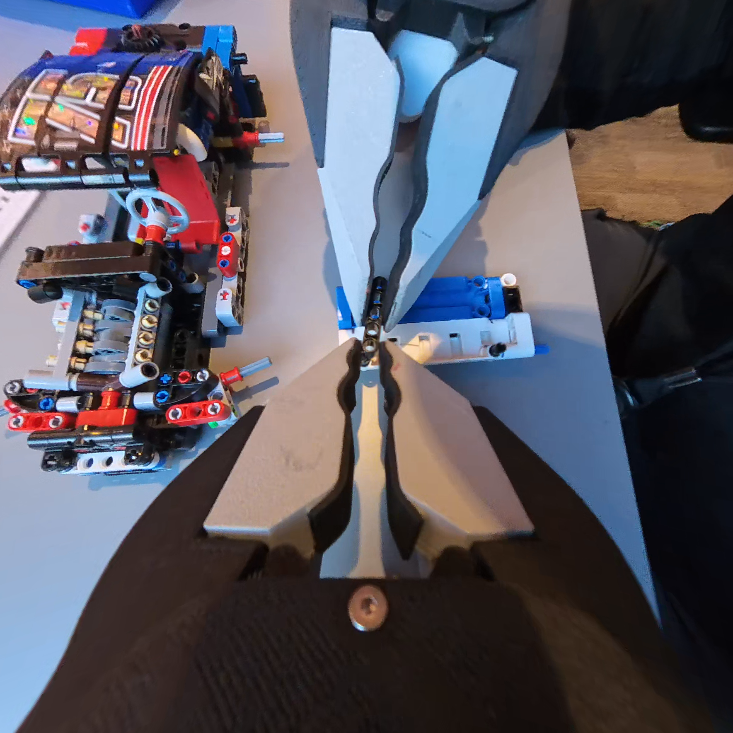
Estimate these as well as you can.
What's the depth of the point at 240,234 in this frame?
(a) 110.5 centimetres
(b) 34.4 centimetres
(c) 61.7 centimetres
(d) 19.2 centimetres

(d) 19.2 centimetres

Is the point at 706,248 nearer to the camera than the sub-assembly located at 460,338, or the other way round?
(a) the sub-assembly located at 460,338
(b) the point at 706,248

(a) the sub-assembly located at 460,338

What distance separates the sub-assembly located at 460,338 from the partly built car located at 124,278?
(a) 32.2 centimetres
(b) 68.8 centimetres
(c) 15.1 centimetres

(c) 15.1 centimetres

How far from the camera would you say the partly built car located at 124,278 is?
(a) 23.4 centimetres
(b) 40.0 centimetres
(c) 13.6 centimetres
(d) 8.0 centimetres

(c) 13.6 centimetres

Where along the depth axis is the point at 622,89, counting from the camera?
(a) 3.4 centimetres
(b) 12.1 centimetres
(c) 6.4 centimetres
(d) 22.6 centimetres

(d) 22.6 centimetres

